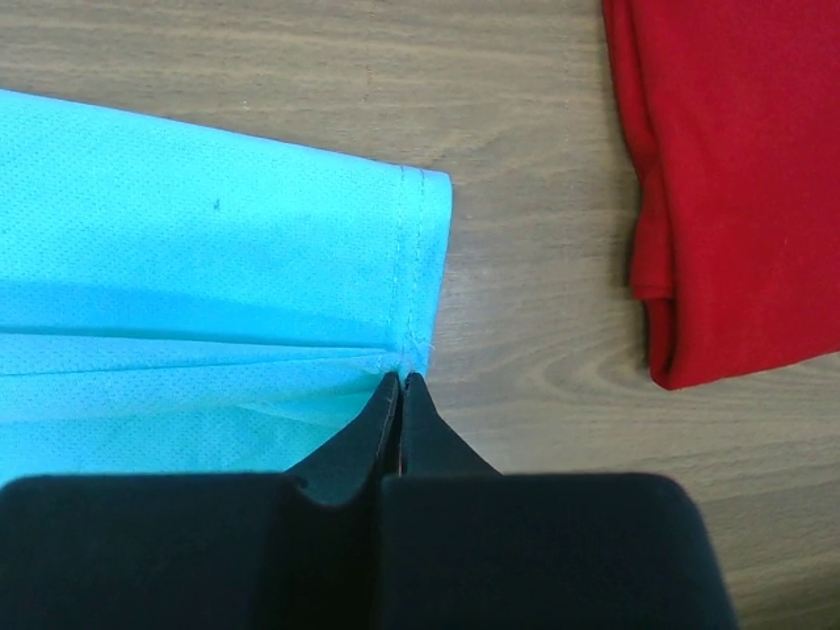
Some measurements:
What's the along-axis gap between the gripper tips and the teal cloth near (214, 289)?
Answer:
Roughly 2.6 cm ahead of the tips.
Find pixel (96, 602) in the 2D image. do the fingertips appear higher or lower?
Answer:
The fingertips are higher in the 2D image.
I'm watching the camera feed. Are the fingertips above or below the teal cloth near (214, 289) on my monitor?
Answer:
The fingertips appear below the teal cloth near (214, 289) in the shot.
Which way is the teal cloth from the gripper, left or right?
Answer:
Left, as far as I can tell.
